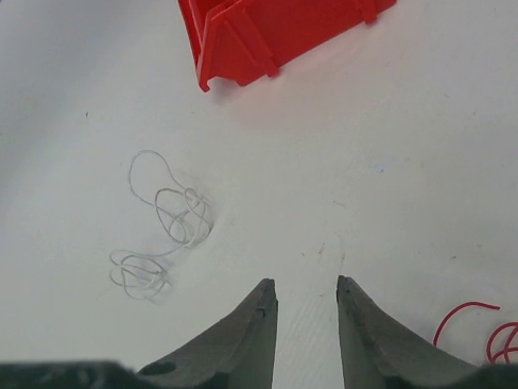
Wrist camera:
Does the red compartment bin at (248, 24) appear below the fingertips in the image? Nope.
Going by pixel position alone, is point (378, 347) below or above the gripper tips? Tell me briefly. In the picture, point (378, 347) is below the gripper tips.
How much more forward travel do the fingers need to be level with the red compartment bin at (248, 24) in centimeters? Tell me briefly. 22.4 cm along the approach axis.
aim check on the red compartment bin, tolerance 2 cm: nope
